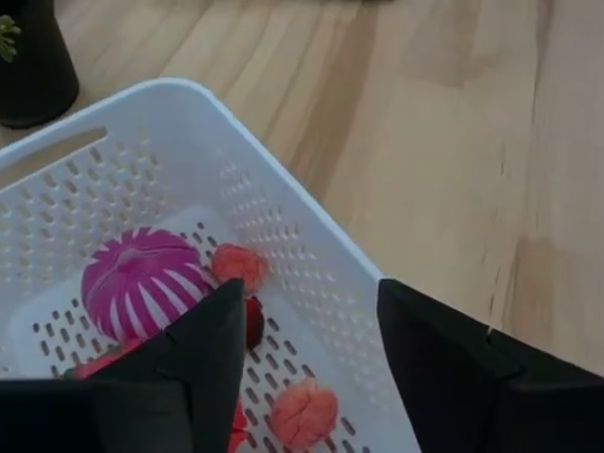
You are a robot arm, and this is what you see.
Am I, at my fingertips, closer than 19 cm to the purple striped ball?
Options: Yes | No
Yes
